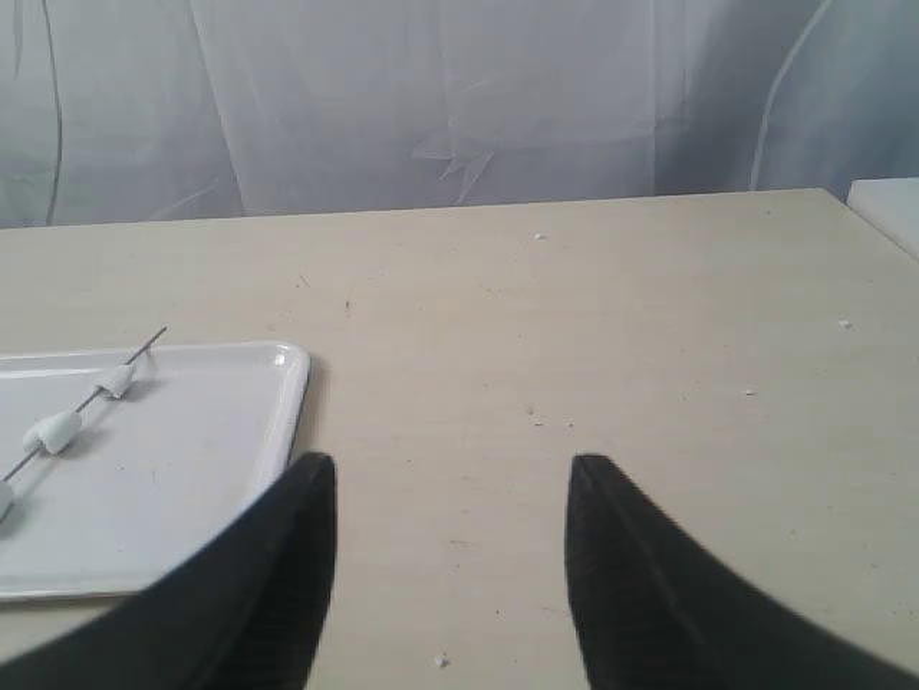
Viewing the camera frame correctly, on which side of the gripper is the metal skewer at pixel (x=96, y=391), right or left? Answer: left
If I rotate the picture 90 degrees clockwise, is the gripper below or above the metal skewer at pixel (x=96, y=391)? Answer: below
